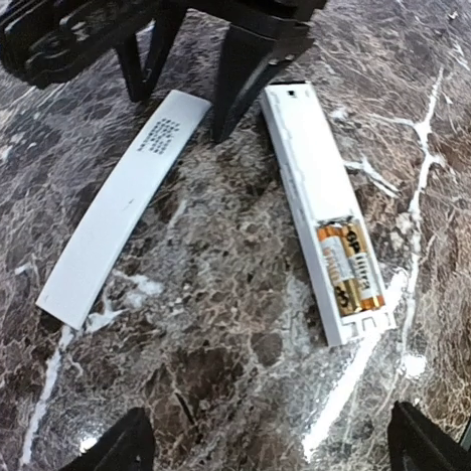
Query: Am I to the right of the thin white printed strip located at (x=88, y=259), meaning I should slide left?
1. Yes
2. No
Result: 1
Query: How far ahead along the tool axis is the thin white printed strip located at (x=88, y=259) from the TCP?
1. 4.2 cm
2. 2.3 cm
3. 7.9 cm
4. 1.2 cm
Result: 3
